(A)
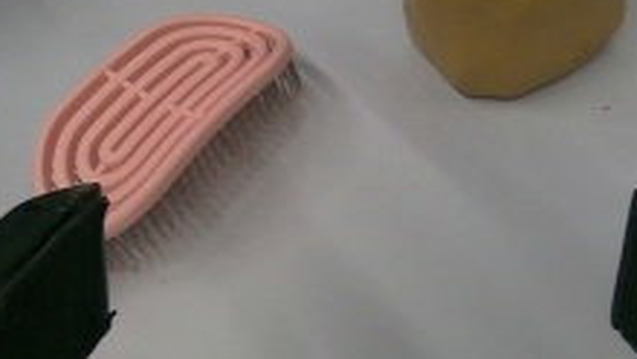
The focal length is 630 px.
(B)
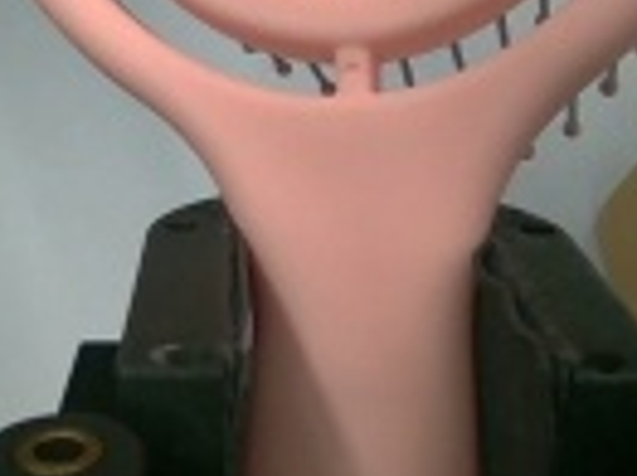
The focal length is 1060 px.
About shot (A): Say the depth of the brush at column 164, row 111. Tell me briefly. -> Roughly 0.233 meters.
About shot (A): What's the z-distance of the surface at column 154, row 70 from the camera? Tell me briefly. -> Estimated at 0.248 meters.
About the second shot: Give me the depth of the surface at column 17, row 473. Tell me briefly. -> Somewhere near 0.066 meters.
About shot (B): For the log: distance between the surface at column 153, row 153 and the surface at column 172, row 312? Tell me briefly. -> It's about 0.245 meters.
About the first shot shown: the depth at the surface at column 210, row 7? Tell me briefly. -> About 0.321 meters from the camera.
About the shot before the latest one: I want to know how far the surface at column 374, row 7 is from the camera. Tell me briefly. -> Approximately 0.299 meters.
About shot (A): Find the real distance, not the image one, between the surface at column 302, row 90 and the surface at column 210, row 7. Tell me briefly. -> I'd say 0.084 meters.
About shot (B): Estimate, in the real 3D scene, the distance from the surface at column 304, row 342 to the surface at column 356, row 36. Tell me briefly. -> My estimate is 0.026 meters.
